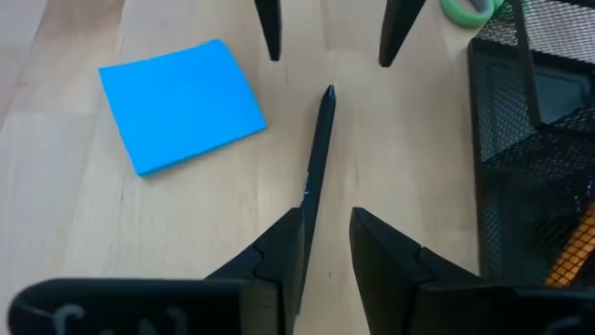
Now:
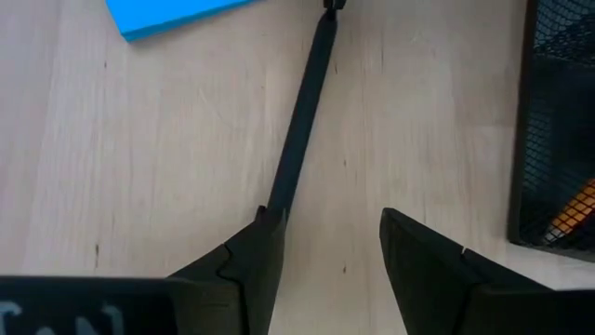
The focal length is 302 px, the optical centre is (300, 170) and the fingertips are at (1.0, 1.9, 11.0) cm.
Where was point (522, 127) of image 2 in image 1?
[482, 227]
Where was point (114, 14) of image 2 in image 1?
[133, 159]
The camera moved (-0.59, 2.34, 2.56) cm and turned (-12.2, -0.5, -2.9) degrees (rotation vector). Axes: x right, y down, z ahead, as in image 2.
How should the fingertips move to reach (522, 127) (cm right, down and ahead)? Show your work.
Same point in image 1: (482, 227)
Lens distortion: small
Without the rotation = (482, 227) rotated by (12.2, 0.5, 2.9) degrees = (480, 171)
Shift in y = 171 − 127 = 44 px
Pixels from centre = 171 − 170 = 1 px
Depth = (focal length × move down − pixels from centre × move ahead) ÷ shift = (302 × 2.34 − 1 × 2.56) ÷ 44 = (706.68 − 2.56) ÷ 44 = 704.12 ÷ 44 = 16.0 cm
Right of the camera ≈ 11.9 cm
Down from the camera ≈ -2.4 cm
From the fingertips = (right, down, depth) − fingertips = (11.9, -2.4, 16.0) − (1.0, 1.9, 11.0) = (10.9, -4.3, 5.0) cm
Between the fingers? no
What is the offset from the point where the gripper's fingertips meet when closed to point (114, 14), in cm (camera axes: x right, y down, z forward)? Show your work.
Same point in image 1: (133, 159)
Lens distortion: small
Without the rotation = (133, 159) rotated by (12.2, 0.5, 2.9) degrees = (133, 85)
Shift in y = 85 − 14 = 71 px
Pixels from centre = 85 − 170 = -85 px
Depth = (focal length × move down − pixels from centre × move ahead) ÷ shift = (302 × 2.34 − (-85) × 2.56) ÷ 71 = (706.68 − (-217.6)) ÷ 71 = 924.28 ÷ 71 = 13.0 cm
Right of the camera = (x − centre x) × depth ÷ focal length = (114 − 300) × 13.0 ÷ 302 = -8.0 cm
Down from the camera = (y − centre y) × depth ÷ focal length = (14 − 170) × 13.0 ÷ 302 = -6.7 cm
From the fingertips = (right, down, depth) − fingertips = (-8.0, -6.7, 13.0) − (1.0, 1.9, 11.0) = (-9.0, -8.6, 2.0) cm
Between the fingers? no
